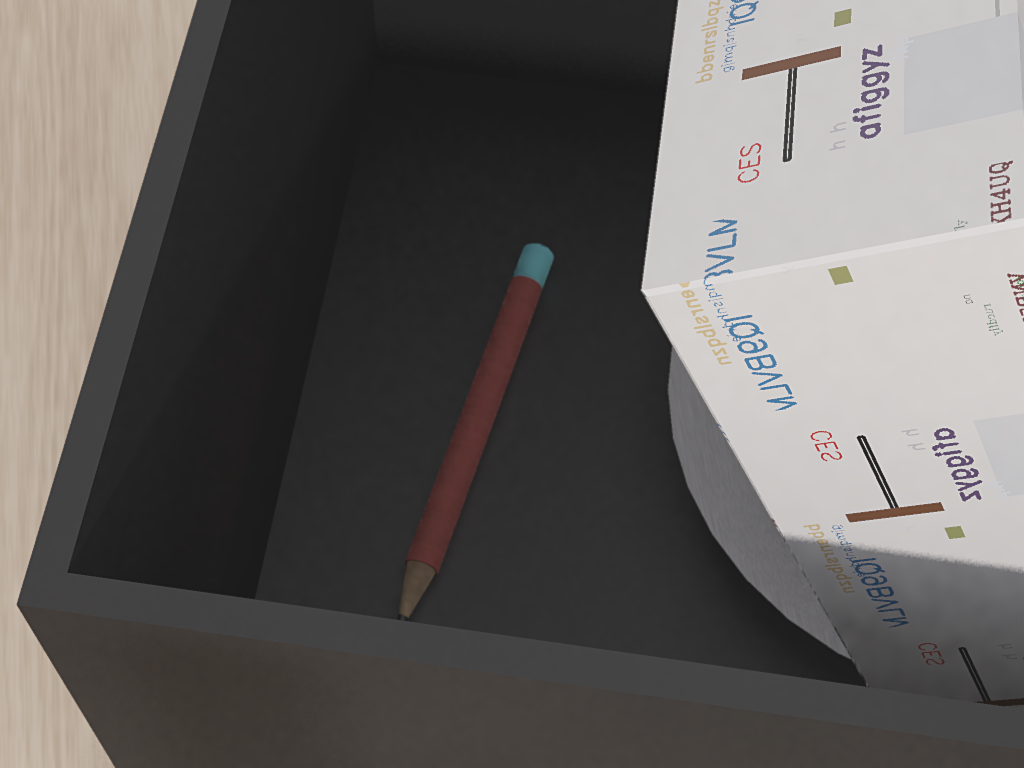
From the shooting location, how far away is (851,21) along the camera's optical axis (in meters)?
0.292

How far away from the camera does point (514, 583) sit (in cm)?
47.1

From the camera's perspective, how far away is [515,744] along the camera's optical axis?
315mm

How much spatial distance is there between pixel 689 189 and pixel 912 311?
0.041 metres

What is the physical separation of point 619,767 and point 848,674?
158 mm

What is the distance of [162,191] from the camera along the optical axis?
32.8cm

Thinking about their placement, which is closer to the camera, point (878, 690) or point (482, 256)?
point (878, 690)

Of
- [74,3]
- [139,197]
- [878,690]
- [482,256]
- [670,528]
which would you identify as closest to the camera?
[878,690]

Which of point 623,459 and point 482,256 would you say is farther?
point 482,256

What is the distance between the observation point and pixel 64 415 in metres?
0.496

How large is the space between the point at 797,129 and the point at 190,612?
12.6 cm

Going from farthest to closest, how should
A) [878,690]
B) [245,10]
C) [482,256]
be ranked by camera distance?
[482,256]
[245,10]
[878,690]

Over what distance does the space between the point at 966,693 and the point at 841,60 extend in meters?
0.140

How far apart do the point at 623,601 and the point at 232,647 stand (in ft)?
0.637

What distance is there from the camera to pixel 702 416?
479mm

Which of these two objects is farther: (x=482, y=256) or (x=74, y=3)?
(x=74, y=3)

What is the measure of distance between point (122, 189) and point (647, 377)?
170mm

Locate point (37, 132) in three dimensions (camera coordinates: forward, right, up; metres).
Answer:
(0.543, -0.147, 0.078)

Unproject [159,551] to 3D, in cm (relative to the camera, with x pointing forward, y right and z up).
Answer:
(35.3, -7.1, -3.4)

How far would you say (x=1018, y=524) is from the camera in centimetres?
30.8

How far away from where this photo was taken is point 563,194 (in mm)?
533

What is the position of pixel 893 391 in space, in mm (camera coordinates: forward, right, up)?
(284, 62, -1)

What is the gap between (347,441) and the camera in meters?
0.491
